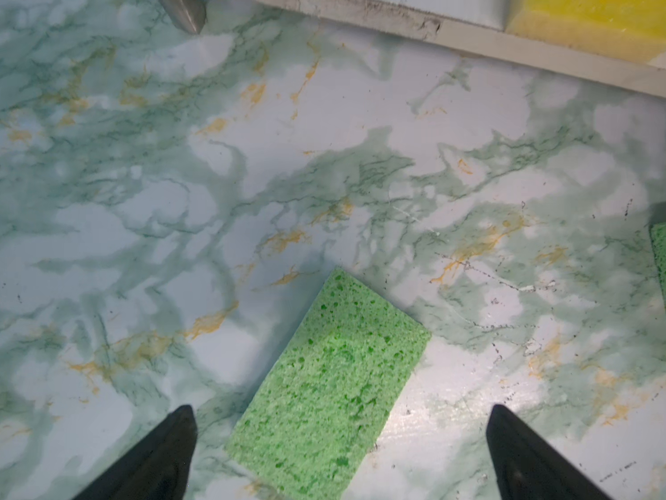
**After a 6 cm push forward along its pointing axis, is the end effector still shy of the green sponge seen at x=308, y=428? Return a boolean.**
false

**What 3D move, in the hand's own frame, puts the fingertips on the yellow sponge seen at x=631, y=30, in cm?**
The fingertips will meet the yellow sponge seen at x=631, y=30 after a gripper-frame move of 12.5 cm to the right, 10.8 cm up and 8.8 cm forward.

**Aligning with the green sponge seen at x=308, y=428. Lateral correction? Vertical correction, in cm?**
1.7 cm to the left and 7.5 cm down, then it's aligned.

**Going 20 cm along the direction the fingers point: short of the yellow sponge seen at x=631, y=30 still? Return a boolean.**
false

